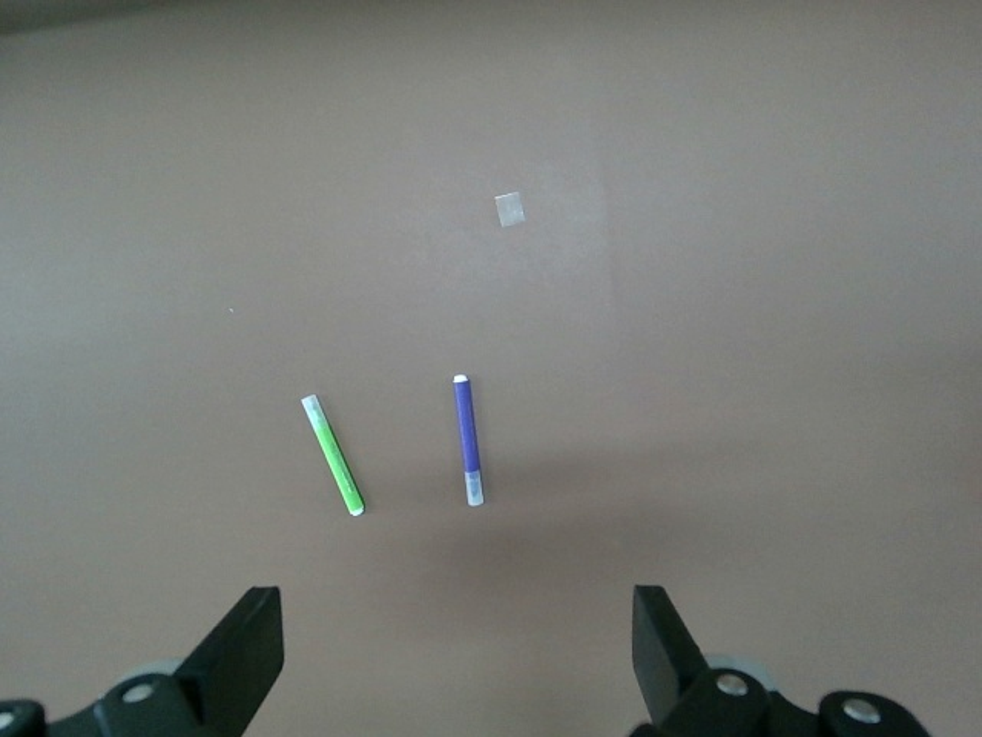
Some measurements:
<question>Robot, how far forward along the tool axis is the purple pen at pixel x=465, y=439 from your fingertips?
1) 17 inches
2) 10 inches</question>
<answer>1</answer>
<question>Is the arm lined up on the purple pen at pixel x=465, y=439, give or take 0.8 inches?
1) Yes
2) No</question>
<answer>2</answer>
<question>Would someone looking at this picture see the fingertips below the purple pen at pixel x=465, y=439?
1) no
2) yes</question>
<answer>2</answer>
